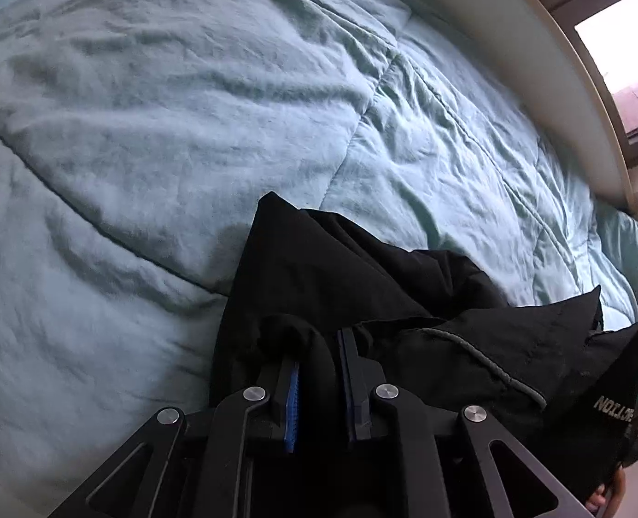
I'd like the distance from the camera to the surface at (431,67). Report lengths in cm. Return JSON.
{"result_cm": 32.5}
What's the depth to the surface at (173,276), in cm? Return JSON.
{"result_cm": 13.5}
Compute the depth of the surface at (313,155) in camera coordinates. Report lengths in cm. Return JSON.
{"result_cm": 19.2}
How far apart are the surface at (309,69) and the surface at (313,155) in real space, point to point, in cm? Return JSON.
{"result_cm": 9.6}
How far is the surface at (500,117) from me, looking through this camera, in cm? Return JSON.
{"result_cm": 39.9}
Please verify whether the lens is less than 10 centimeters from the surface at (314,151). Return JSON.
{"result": false}
